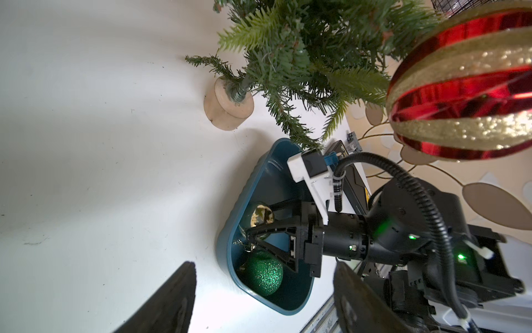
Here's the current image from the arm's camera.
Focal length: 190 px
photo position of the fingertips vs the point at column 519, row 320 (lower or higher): Higher.
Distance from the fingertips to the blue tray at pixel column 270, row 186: 0.278 m.
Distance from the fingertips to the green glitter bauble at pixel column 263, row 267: 0.187 m.
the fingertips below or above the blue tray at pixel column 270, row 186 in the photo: Below.
